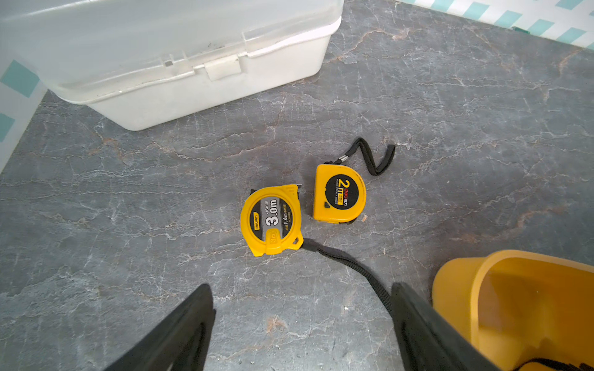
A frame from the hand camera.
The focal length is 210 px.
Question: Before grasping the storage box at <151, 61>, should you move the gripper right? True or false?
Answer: False.

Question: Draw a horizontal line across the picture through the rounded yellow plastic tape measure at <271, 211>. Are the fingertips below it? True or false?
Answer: True.

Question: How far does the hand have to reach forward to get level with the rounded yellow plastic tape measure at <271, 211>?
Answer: Approximately 100 mm.

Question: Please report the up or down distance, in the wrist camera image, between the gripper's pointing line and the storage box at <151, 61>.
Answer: Up: 93 mm.

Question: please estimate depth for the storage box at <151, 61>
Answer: Approximately 166 mm.

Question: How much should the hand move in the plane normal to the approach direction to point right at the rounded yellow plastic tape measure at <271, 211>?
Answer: Left: 27 mm and down: 26 mm.

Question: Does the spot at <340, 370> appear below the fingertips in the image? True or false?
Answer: True.

